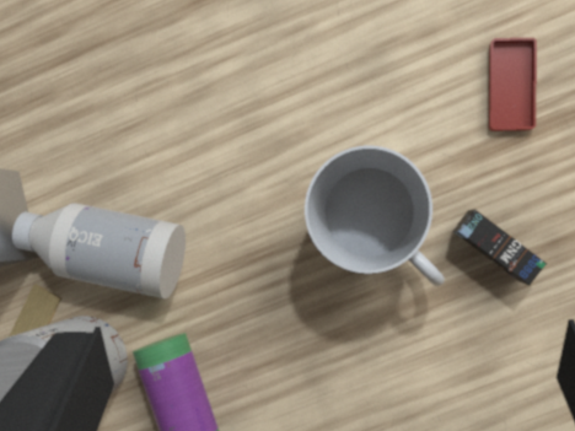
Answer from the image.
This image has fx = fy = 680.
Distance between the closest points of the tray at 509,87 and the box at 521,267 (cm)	7
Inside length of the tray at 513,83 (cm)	7
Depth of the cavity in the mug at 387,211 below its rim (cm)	10
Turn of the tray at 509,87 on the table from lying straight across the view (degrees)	90
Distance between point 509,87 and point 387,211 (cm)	14
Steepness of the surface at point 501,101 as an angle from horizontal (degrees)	0
